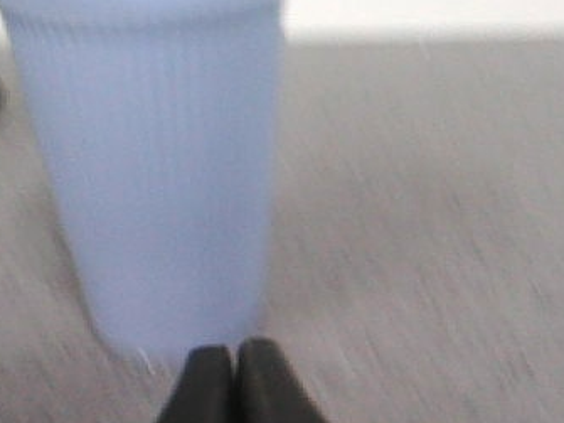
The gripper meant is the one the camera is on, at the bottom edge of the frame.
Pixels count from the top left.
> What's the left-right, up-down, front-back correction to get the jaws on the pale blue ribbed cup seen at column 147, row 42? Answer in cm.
My fingers reach the pale blue ribbed cup once I move 2.1 centimeters to the left, 3.2 centimeters up and 9.9 centimeters forward.
